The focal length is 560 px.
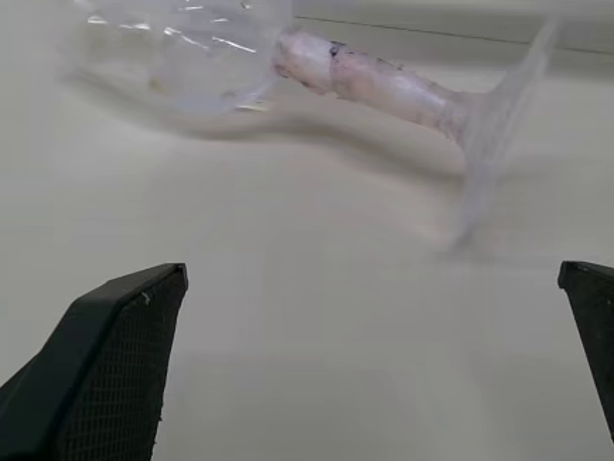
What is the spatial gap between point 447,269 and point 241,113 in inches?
3.86

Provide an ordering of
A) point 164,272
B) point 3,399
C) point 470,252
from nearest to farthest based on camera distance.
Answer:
point 3,399
point 164,272
point 470,252

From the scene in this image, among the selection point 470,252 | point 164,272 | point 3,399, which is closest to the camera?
point 3,399

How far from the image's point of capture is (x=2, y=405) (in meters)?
0.061

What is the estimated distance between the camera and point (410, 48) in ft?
0.833

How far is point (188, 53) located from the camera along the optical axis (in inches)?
7.15

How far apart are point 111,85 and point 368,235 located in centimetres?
11.7

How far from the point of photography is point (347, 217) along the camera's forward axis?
168 mm

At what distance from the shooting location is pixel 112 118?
0.643 feet

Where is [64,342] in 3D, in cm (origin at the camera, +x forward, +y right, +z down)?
(6.8, -3.0, 1.4)

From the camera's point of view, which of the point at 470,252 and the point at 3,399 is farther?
the point at 470,252

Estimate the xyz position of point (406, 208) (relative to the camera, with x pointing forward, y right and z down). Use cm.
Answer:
(17.1, 3.1, -0.7)

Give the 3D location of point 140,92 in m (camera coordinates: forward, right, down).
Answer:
(0.202, -0.060, -0.050)

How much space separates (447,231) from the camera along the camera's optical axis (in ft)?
0.543

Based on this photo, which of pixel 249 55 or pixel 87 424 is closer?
pixel 87 424

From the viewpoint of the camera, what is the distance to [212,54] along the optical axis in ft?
0.592

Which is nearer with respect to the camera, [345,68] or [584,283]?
[584,283]

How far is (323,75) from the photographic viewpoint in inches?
6.83

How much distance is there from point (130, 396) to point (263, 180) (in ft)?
0.368

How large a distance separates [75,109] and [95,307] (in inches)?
5.71

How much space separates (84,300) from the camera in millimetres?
76

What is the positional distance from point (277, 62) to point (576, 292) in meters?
0.119

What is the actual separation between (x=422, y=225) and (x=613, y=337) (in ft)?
0.278
